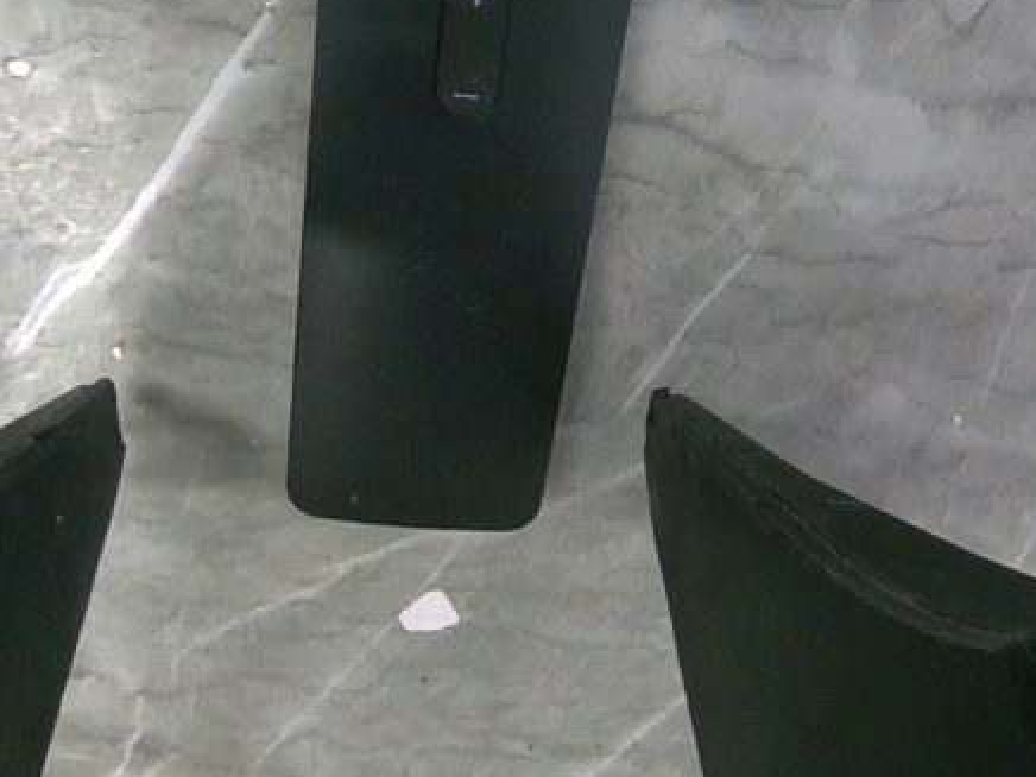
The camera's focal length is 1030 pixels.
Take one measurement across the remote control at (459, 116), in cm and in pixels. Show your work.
True size ≈ 3.8 cm
Opposite edges: (313, 106), (609, 127)
Apparent size = √((609 - 313)² + (127 - 106)²) = 297 px
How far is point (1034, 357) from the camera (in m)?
0.157
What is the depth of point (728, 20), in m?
0.137
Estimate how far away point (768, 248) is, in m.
0.150
